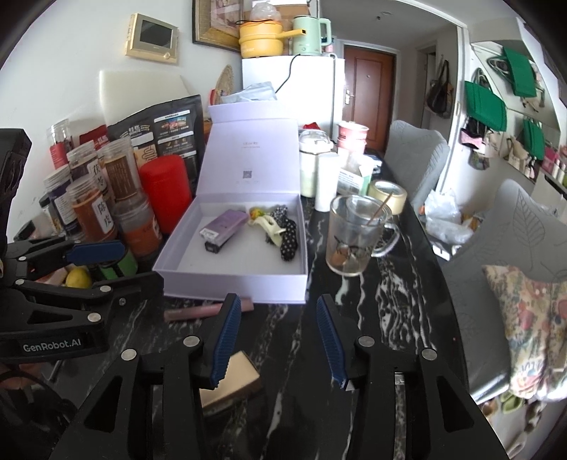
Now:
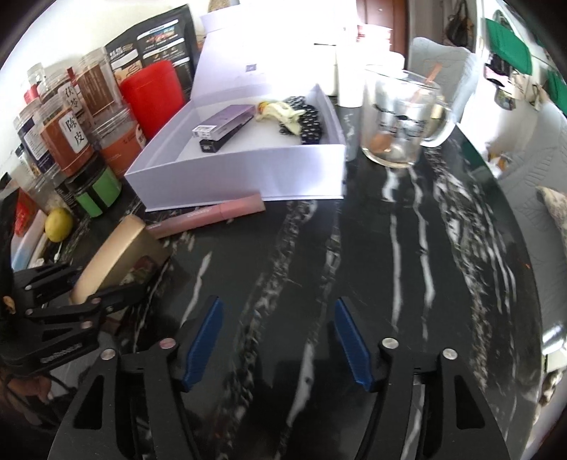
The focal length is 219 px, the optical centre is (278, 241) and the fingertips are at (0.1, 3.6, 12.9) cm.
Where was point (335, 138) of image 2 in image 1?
[303, 264]
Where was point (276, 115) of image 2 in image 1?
[264, 227]
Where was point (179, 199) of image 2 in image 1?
[191, 293]
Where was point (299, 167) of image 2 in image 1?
[278, 286]
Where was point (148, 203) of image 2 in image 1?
[166, 290]
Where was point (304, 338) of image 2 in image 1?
[277, 390]
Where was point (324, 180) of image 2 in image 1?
[293, 294]
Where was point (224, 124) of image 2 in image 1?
[225, 233]
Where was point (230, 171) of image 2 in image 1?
[232, 284]
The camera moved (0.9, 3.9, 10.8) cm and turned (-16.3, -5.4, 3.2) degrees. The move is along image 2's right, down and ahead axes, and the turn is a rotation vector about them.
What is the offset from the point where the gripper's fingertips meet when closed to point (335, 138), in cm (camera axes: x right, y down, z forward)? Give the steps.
Match in image 1: (303, 264)
Lens distortion: too large to triangulate
Depth ≈ 17.7 cm
Right of the camera ≈ 5.2 cm
Down from the camera ≈ -9.3 cm
From the fingertips = (right, down, depth) - fingertips = (5.2, -9.3, 17.7) - (0.1, 3.6, 12.9) = (5.1, -12.9, 4.8) cm
Would the fingertips close on that exact spot? no
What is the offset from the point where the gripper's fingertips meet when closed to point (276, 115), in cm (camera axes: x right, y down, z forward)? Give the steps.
Match in image 1: (264, 227)
Lens distortion: too large to triangulate
Depth ≈ 26.4 cm
Right of the camera ≈ -0.3 cm
Down from the camera ≈ -17.3 cm
From the fingertips = (right, down, depth) - fingertips = (-0.3, -17.3, 26.4) - (0.1, 3.6, 12.9) = (-0.4, -20.9, 13.5) cm
Would the fingertips close on that exact spot? no
